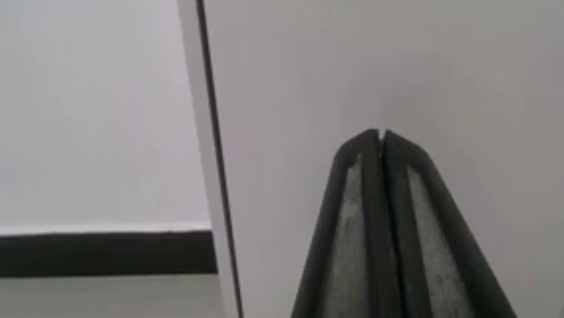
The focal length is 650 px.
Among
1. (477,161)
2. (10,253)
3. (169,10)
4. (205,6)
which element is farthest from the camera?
(10,253)

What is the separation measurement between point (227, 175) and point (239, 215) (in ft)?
0.094

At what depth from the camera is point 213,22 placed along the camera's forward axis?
0.926ft

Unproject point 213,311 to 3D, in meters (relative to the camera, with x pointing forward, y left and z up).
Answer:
(0.679, 0.070, -0.159)

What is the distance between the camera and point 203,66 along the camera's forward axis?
0.957 feet

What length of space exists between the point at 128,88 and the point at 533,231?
37.4cm

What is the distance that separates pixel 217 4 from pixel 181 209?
420 mm

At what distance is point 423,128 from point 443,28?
0.054 metres

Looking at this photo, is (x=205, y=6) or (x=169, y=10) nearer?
(x=205, y=6)

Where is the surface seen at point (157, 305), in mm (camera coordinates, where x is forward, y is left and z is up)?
(687, 129, -154)

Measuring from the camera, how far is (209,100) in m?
0.302

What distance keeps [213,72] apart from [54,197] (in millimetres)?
429

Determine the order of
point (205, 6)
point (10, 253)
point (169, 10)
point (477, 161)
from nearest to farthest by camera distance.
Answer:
point (205, 6)
point (477, 161)
point (169, 10)
point (10, 253)

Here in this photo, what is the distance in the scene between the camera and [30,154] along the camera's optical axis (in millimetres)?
637

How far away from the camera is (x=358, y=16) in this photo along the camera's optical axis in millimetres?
283

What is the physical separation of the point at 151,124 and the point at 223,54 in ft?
1.099

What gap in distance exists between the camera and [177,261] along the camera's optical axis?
2.305 ft

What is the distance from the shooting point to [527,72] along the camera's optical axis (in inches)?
11.90

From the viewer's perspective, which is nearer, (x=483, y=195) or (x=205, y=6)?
(x=205, y=6)

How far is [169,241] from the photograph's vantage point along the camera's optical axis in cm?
68.8

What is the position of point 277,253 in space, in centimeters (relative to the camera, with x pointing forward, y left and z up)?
(37.0, 0.2, -5.4)

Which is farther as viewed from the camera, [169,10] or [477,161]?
[169,10]

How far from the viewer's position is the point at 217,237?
1.178 ft
